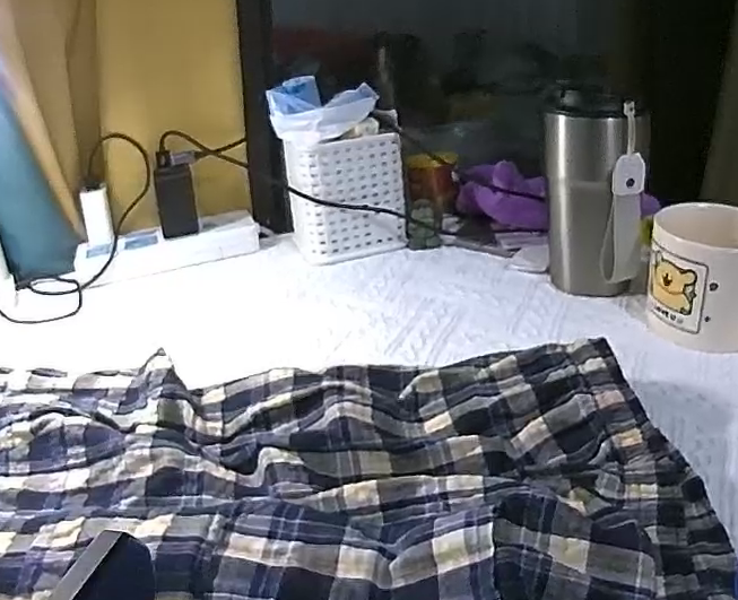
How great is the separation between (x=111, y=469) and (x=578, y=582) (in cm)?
24.8

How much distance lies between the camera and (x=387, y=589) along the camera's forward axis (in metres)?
0.27

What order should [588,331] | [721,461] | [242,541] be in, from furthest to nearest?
[588,331] > [721,461] > [242,541]

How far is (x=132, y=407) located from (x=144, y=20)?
14.57 inches

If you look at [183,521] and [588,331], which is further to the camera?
[588,331]

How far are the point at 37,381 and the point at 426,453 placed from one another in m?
0.30

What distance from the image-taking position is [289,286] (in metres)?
0.61

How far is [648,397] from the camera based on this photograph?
0.43m

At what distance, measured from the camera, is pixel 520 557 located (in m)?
0.25

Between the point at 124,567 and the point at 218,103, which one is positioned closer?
the point at 124,567

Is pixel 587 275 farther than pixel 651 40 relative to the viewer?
No

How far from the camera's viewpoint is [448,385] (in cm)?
40.7

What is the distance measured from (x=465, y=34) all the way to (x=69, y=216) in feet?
1.50

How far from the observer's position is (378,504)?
1.029 ft

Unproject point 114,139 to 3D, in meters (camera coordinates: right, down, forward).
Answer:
(-0.254, -0.160, 0.650)

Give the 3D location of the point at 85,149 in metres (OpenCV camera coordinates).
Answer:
(-0.288, -0.153, 0.655)

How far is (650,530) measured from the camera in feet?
0.93

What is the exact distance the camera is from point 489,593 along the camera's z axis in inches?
9.65

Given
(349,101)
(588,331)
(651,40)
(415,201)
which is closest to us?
(588,331)

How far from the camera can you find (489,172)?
0.69m

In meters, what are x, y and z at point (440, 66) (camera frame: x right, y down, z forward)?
(0.073, -0.257, 0.734)

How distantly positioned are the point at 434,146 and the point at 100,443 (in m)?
0.50

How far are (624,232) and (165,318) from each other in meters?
0.38
